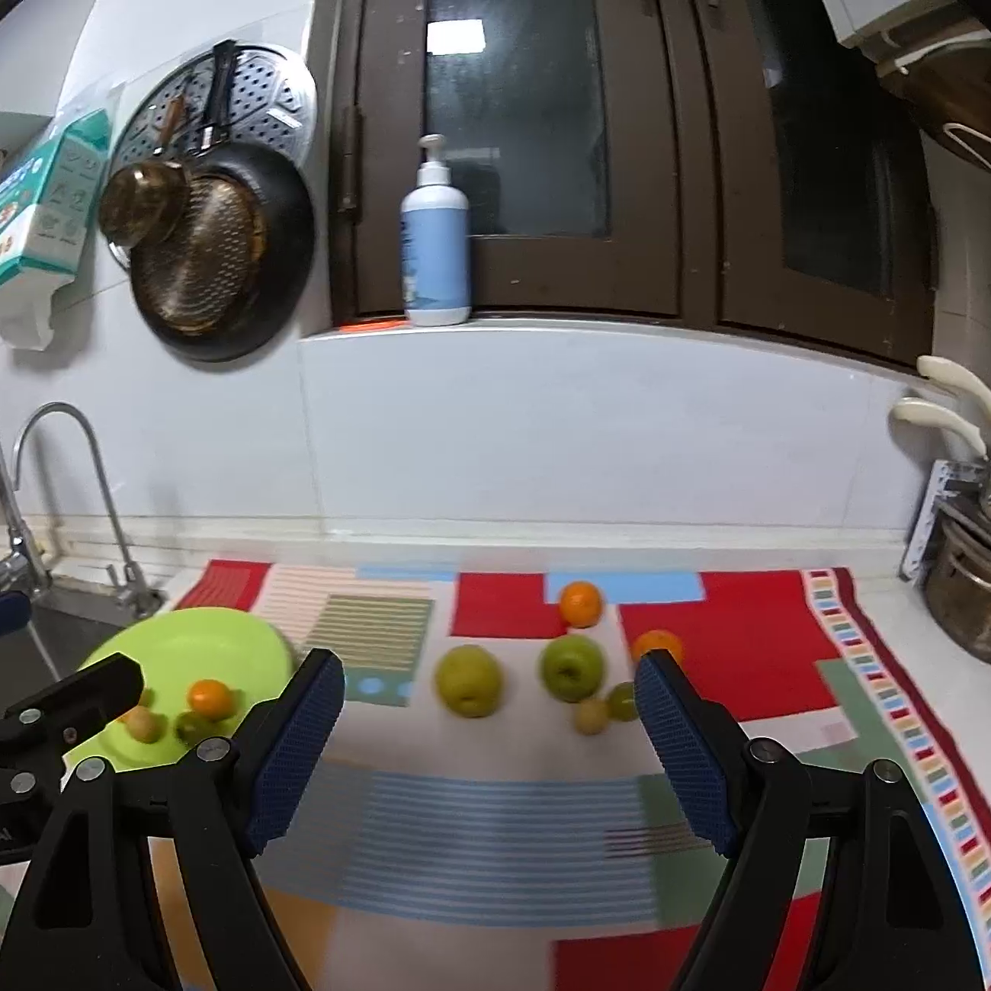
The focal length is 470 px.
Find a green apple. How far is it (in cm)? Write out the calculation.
Position in the image: (572, 662)
Endpoints: (540, 668), (604, 668)
Apparent size = 604 − 540 = 64 px
Real size ≈ 4.5 cm
Distance from the camera = focal length × real size / apparent size = 470 × 4.5 / 64 = 33.0 cm
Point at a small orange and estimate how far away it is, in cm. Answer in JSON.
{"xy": [581, 604], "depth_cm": 39.3}
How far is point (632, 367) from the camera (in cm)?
38.9
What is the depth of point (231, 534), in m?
0.481
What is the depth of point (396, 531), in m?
0.475
